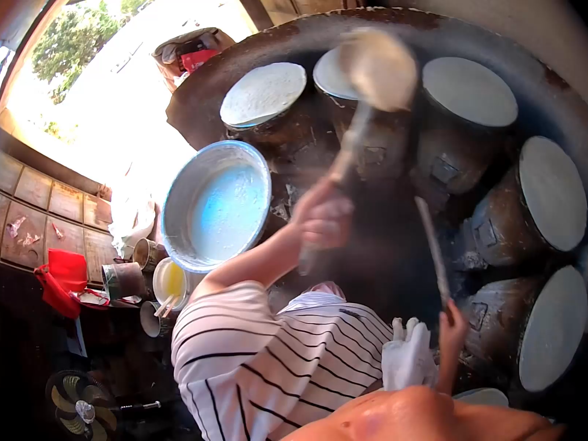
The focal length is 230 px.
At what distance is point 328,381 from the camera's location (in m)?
0.162

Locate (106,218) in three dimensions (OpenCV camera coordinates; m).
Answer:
(-2.035, -0.004, 1.832)

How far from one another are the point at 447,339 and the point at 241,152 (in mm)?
939

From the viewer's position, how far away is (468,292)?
96.8cm

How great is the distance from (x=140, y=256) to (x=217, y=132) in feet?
4.363

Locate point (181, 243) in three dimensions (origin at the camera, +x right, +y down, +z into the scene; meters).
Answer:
(-0.506, 0.107, 0.922)

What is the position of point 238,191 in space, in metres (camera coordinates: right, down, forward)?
(-0.241, -0.122, 0.950)

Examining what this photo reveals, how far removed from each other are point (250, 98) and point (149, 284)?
5.428ft

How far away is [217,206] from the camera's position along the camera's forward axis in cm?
96.9

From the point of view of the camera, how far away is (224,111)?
81.6 centimetres

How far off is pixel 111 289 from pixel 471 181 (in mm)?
2306

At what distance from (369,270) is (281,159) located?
2.452ft

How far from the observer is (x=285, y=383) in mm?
139

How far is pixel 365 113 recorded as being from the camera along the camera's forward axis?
0.241 m

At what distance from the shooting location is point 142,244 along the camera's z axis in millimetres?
1609

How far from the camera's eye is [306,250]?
31.9 centimetres

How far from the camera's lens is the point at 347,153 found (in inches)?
10.26
